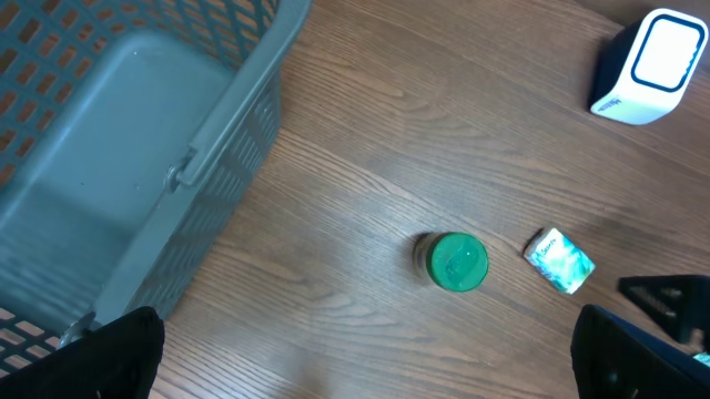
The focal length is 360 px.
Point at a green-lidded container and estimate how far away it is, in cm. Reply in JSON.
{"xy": [449, 253], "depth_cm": 39.4}
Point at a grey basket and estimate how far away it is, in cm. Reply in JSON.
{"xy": [141, 100], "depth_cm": 46.5}
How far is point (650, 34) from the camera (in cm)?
44.8
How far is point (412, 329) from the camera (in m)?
0.466
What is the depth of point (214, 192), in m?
0.311
